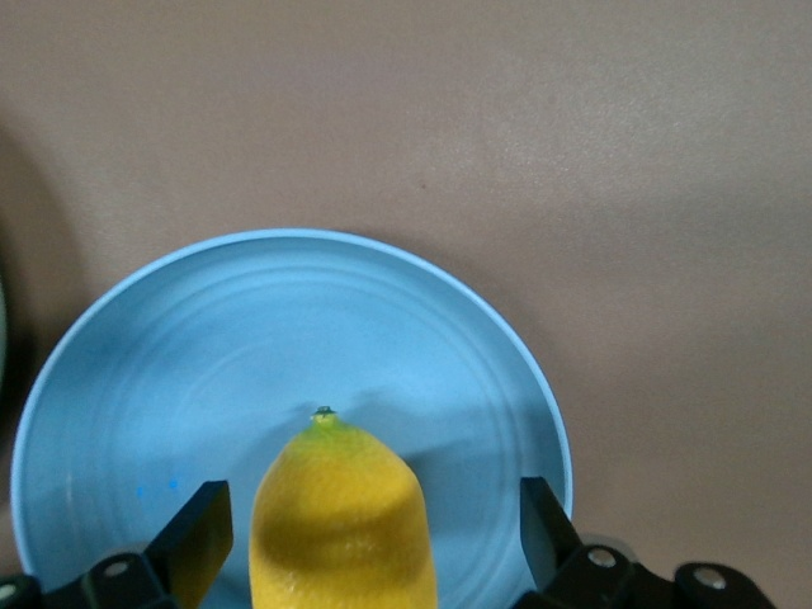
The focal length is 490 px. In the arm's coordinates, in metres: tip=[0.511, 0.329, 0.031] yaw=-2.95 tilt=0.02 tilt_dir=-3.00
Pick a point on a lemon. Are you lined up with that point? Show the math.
Lemon: at (340, 520)
Going straight down, the gripper lands at: (376, 485)
Offset right in the picture ≈ -0.009 m
Offset up in the picture ≈ -0.001 m
Picture right, in the arm's axes = (cos(yaw), sin(yaw)) = (cos(-2.95), sin(-2.95)) = (-0.982, -0.190)
Picture up, in the arm's axes = (-sin(yaw), cos(yaw)) = (0.190, -0.982)
Move = offset right · picture right + offset up · picture up = -0.009 · (-0.982, -0.190) + (-0.001) · (0.190, -0.982) = (0.009, 0.003) m
Target = tip + move = (0.511, 0.329) + (0.009, 0.003) = (0.520, 0.332) m
Length of the move = √(0.009² + 0.003²) = 0.009 m
Lined up (within 0.02 m)? 0.009 < 0.02, so yes
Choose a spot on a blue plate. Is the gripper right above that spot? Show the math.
Blue plate: at (420, 341)
Going straight down, the gripper lands at: (376, 485)
Offset right in the picture ≈ 0.017 m
Offset up in the picture ≈ 0.044 m
Picture right, in the arm's axes = (cos(yaw), sin(yaw)) = (cos(-2.95), sin(-2.95)) = (-0.982, -0.190)
Picture up, in the arm's axes = (-sin(yaw), cos(yaw)) = (0.190, -0.982)
Move = offset right · picture right + offset up · picture up = 0.017 · (-0.982, -0.190) + 0.044 · (0.190, -0.982) = (-0.008, -0.046) m
Target = tip + move = (0.511, 0.329) + (-0.008, -0.046) = (0.503, 0.283) m
Length of the move = √((-0.008)² + (-0.046)²) = 0.047 m
Lined up (within 0.02 m)? 0.047 ≥ 0.02, so no
